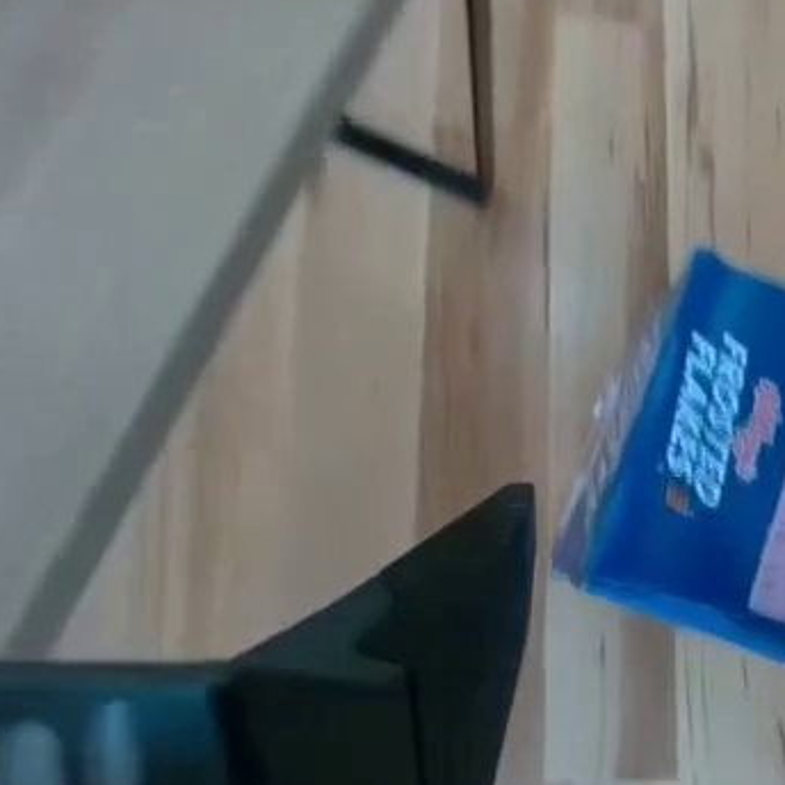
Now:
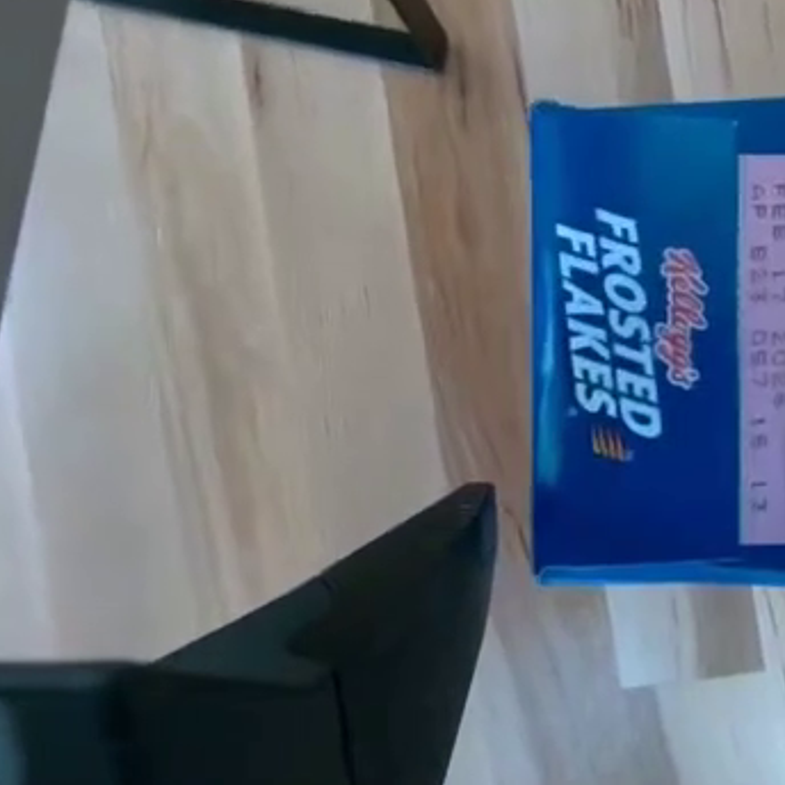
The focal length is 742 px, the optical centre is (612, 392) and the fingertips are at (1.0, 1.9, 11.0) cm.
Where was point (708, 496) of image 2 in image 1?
[734, 563]
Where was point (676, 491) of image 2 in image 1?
[714, 551]
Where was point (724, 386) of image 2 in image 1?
[770, 490]
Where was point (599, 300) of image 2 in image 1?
[705, 394]
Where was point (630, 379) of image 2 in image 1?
[709, 459]
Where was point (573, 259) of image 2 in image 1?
[697, 359]
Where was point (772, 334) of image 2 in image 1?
out of view
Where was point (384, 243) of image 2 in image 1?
[403, 336]
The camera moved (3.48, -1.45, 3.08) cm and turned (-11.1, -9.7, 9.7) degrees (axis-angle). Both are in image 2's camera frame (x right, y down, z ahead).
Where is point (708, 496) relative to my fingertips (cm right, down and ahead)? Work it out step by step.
In image 1: (734, 563)
Lens distortion: small
Corrected for the turn = (734, 563) rotated by (11.1, 9.7, -9.7) degrees = (879, 387)
Parallax in x = 879 - 708 = 171 px
Pixels from centre = 879 - 612 = 267 px
Depth = (focal length * move right - pixels from centre * move ahead) / parallax = (742 * 3.48 - 267 * 3.08) / 171 = (2582.16 - 822.36) / 171 = 1759.8 / 171 = 10.3 cm
Right of the camera = (x - centre x) * depth / focal length = (708 - 612) * 10.3 / 742 = 1.3 cm
Down from the camera = (y - centre y) * depth / focal length = (496 - 392) * 10.3 / 742 = 1.4 cm
Offset = (right, down, depth) - fingertips = (1.3, 1.4, 10.3) - (1.0, 1.9, 11.0) = (0.3, -0.5, -0.7) cm
Between the fingers? yes
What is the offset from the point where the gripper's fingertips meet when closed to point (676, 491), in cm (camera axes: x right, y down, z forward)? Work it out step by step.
In image 1: (714, 551)
Lens distortion: small
Corrected for the turn = (714, 551) rotated by (11.1, 9.7, -9.7) degrees = (857, 378)
Parallax in x = 857 - 676 = 181 px
Pixels from centre = 857 - 612 = 245 px
Depth = (focal length * move right - pixels from centre * move ahead) / parallax = (742 * 3.48 - 245 * 3.08) / 181 = (2582.16 - 754.6) / 181 = 1827.56 / 181 = 10.1 cm
Right of the camera = (x - centre x) * depth / focal length = (676 - 612) * 10.1 / 742 = 0.9 cm
Down from the camera = (y - centre y) * depth / focal length = (491 - 392) * 10.1 / 742 = 1.3 cm
Offset = (right, down, depth) - fingertips = (0.9, 1.3, 10.1) - (1.0, 1.9, 11.0) = (-0.1, -0.6, -0.9) cm
Between the fingers? yes
